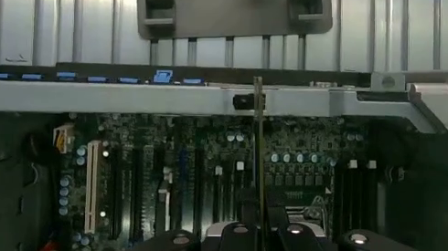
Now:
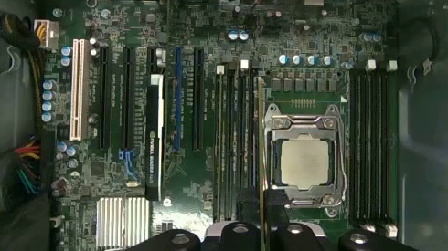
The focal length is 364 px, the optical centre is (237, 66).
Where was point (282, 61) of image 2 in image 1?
[274, 160]
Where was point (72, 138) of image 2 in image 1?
[86, 231]
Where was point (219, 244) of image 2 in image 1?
on the gripper
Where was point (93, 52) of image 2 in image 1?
[105, 153]
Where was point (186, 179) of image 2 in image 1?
out of view
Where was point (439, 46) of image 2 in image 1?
[411, 160]
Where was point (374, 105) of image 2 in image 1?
[355, 196]
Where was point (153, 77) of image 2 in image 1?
[160, 192]
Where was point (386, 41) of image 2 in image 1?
[367, 138]
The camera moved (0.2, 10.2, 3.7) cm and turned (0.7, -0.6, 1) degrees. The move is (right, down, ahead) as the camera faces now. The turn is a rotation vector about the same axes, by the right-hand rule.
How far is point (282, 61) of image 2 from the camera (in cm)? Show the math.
Same point in image 1: (274, 160)
Lens distortion: small
With the camera's turn undone = (274, 160) rotated by (-0.7, 0.6, -1) degrees = (280, 164)
Disparity in y = 164 − 61 = 103 px
Pixels from centre = 164 − 66 = 98 px
Depth = (focal length × move down − pixels from centre × move ahead) ÷ disparity = (364 × 10.2 − 98 × 3.7) ÷ 103 = (3712.8 − 362.6) ÷ 103 = 3350.2 ÷ 103 = 32.5 cm
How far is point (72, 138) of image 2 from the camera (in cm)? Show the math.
Same point in image 1: (86, 231)
Lens distortion: small
With the camera's turn undone = (86, 231) rotated by (-0.7, 0.6, -1) degrees = (93, 238)
Disparity in y = 238 − 138 = 100 px
Pixels from centre = 238 − 66 = 172 px
Depth = (focal length × move down − pixels from centre × move ahead) ÷ disparity = (364 × 10.2 − 172 × 3.7) ÷ 100 = (3712.8 − 636.4) ÷ 100 = 3076.4 ÷ 100 = 30.8 cm
